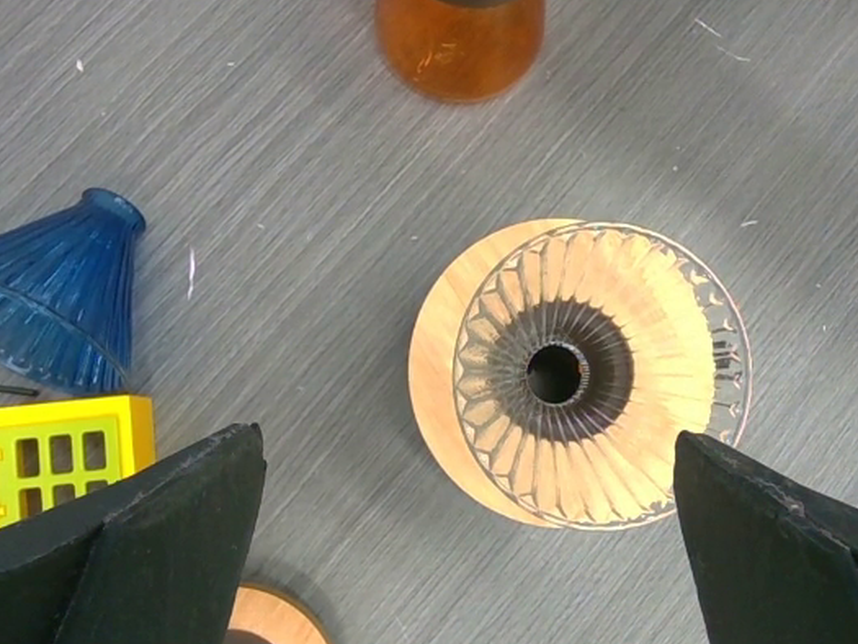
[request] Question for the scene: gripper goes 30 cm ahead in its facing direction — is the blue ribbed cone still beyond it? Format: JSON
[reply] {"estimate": false}
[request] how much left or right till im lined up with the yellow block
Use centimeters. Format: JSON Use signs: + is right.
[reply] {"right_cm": -18.3}
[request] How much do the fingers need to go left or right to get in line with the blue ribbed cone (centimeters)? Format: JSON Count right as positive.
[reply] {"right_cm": -17.3}
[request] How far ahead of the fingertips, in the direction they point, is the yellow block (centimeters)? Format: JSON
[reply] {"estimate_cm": 8.9}
